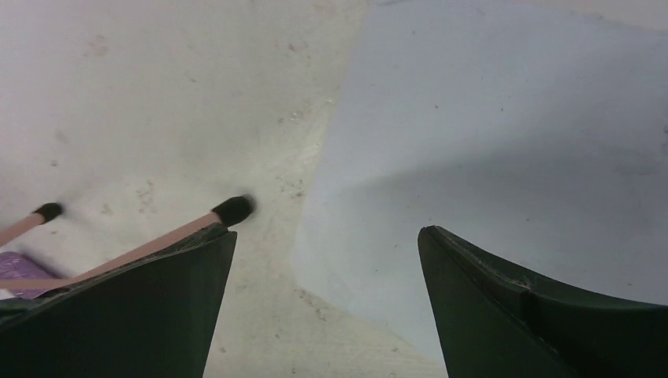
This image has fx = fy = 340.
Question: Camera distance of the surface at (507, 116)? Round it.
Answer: Looking through the camera, the surface at (507, 116) is about 7 in away.

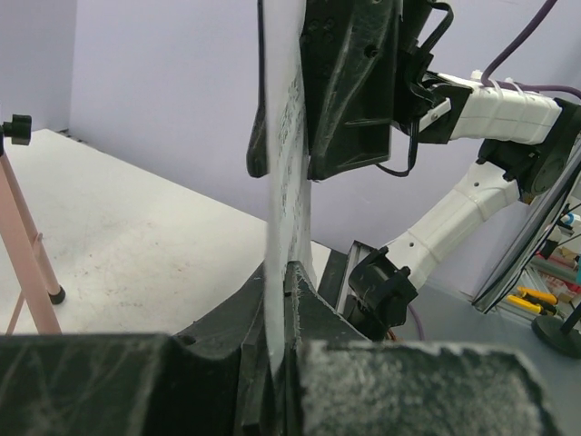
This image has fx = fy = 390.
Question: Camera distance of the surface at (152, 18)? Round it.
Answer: Looking through the camera, the surface at (152, 18) is about 32 in away.

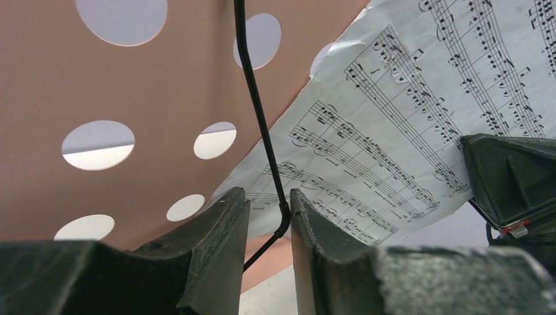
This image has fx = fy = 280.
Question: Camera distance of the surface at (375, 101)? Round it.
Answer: Looking through the camera, the surface at (375, 101) is about 6 in away.

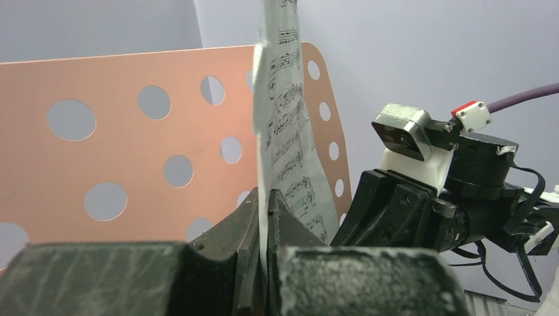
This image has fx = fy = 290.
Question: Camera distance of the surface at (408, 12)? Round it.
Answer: Looking through the camera, the surface at (408, 12) is about 24 in away.

